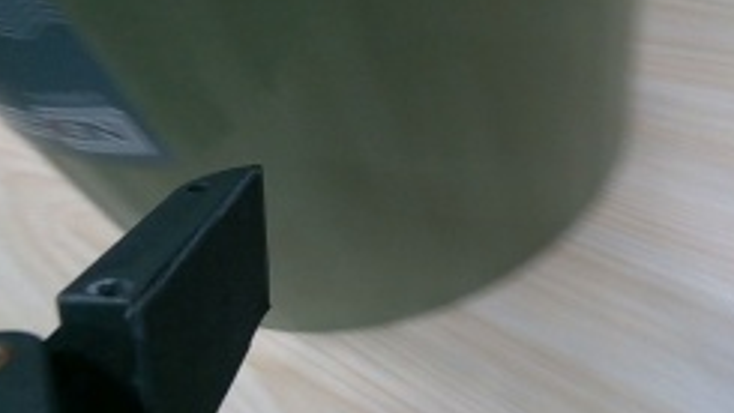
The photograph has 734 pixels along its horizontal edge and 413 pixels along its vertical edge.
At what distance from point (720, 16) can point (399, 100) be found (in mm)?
154

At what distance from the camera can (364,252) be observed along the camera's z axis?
0.14 metres

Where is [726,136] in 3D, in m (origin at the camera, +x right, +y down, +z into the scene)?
(0.102, -0.020, 0.173)

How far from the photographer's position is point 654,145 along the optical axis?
17.9cm

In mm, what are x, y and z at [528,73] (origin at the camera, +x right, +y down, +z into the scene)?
(33, -27, 128)

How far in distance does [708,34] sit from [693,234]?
8.9cm

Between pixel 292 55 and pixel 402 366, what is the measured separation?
81 mm

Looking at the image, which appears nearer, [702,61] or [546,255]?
[546,255]

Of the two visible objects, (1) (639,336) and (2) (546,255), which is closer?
(1) (639,336)

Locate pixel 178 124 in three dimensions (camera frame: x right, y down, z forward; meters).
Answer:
(-0.029, -0.013, 0.106)

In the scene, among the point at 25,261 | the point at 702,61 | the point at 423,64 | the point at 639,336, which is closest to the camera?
the point at 423,64

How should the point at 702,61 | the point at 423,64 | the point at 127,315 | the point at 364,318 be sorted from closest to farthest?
the point at 127,315 < the point at 423,64 < the point at 364,318 < the point at 702,61

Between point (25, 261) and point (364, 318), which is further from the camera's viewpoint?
point (25, 261)

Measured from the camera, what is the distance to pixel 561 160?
152 millimetres

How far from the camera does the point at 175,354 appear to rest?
0.07m

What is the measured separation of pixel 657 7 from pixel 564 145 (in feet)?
0.37

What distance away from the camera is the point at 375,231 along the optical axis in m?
0.14

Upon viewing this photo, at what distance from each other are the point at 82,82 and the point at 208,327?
0.07 metres

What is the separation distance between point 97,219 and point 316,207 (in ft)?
0.44

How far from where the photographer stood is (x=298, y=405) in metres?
0.16

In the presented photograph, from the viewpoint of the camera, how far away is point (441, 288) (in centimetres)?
16.0

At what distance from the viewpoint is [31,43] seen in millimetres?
119

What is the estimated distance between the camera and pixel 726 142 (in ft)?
0.56
